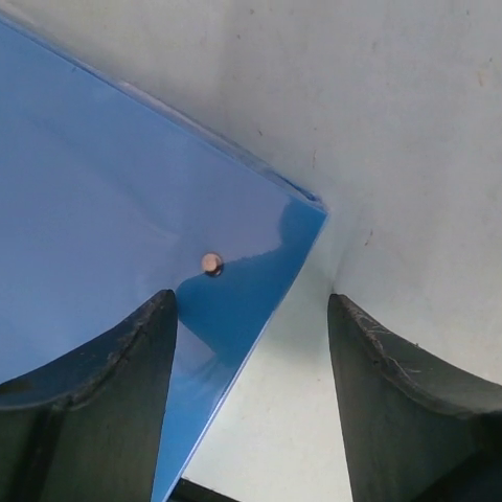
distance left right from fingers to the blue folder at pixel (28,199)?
0.087 metres to the left.

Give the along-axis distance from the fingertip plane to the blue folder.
0.043 metres more.

